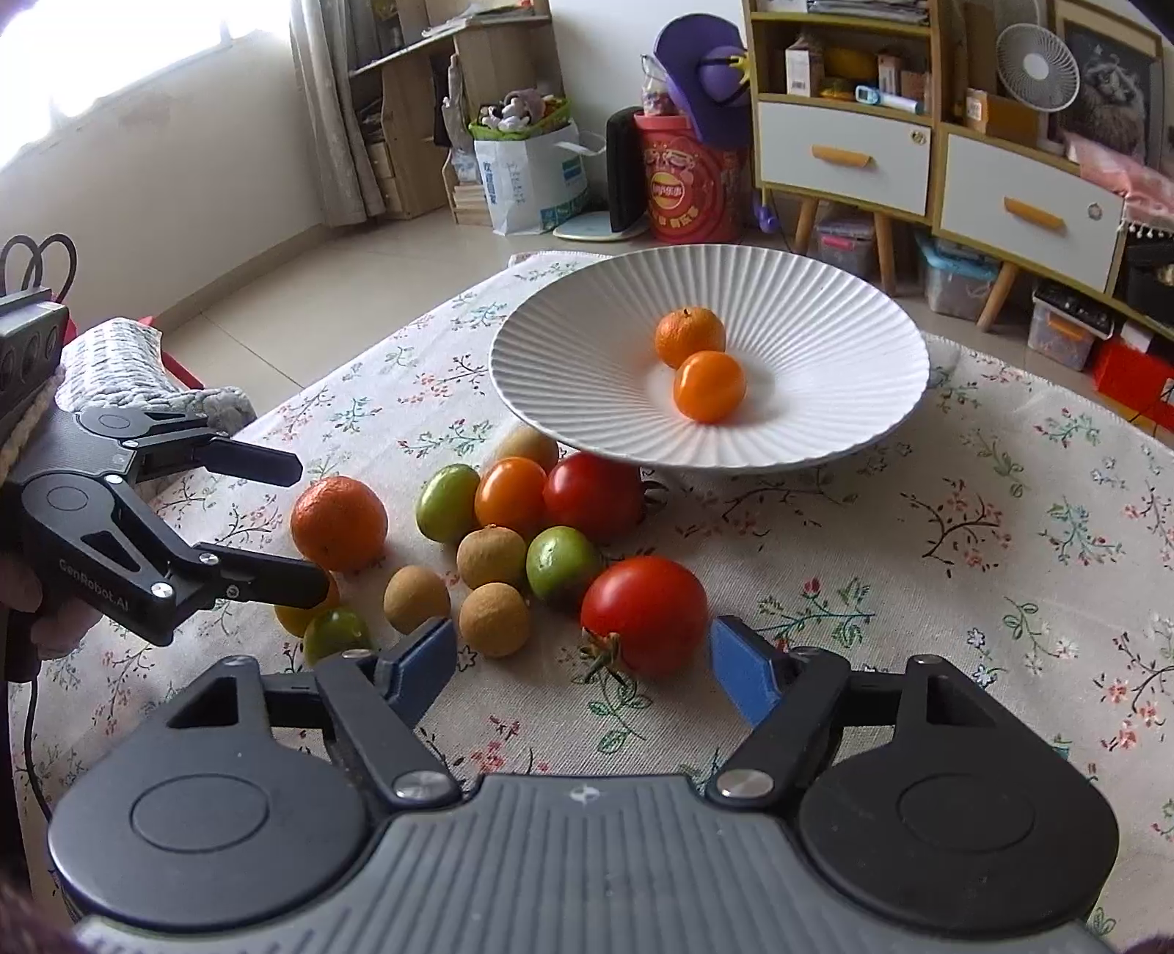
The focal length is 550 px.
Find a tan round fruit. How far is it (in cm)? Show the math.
Pixel: (495, 617)
Opposite edges: (493, 583), (493, 657)
Size in pixels = 657 - 583 = 74 px
Real size ≈ 2.5 cm
Distance from the camera = focal length * real size / size in pixels = 550 * 2.5 / 74 = 18.6 cm
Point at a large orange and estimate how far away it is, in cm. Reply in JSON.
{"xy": [336, 518], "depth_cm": 20.5}
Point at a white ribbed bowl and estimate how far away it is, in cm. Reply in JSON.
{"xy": [833, 359], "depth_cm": 24.6}
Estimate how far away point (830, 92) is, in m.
0.763
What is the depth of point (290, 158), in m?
1.671
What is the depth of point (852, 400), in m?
0.213
